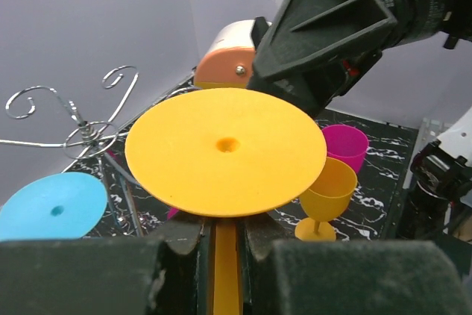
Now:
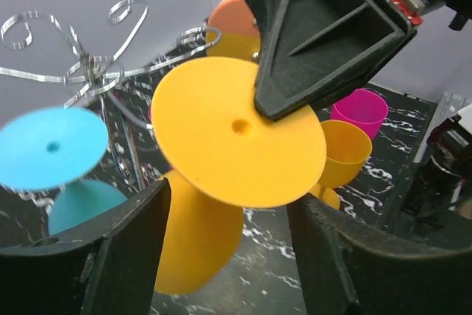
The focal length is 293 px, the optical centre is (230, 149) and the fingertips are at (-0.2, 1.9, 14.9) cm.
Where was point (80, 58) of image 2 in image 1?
[78, 125]
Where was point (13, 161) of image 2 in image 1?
[20, 228]
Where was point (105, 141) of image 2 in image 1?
[105, 199]
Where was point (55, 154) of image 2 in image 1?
[59, 216]
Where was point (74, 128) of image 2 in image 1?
[76, 190]
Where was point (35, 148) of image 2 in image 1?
[40, 214]
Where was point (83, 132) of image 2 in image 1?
[84, 193]
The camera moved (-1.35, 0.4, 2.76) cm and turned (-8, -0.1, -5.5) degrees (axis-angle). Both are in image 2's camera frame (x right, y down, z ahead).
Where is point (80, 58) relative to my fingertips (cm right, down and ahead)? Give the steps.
Same point in image 1: (78, 125)
Lens distortion: small, but the parallax is too slight for a reliable depth
Estimated depth ~ 25.3 cm
Right of the camera ~ -13.1 cm
Down from the camera ~ -8.0 cm
From the fingertips = (right, down, depth) - fingertips = (-13.1, -8.0, 25.3) - (-0.2, 1.9, 14.9) = (-12.9, -9.9, 10.4) cm
Between the fingers? no
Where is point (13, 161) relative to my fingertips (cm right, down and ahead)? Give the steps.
Same point in image 1: (20, 228)
Lens distortion: small
Corrected for the turn = (20, 228) rotated by (8, 0.1, 5.5) degrees = (21, 166)
Parallax in x = 21 - 13 = 8 px, too small to triangulate
Estimated depth ~ 18.4 cm
Right of the camera ~ -13.9 cm
Down from the camera ~ 0.8 cm
From the fingertips = (right, down, depth) - fingertips = (-13.9, 0.8, 18.4) - (-0.2, 1.9, 14.9) = (-13.7, -1.1, 3.5) cm
Between the fingers? no
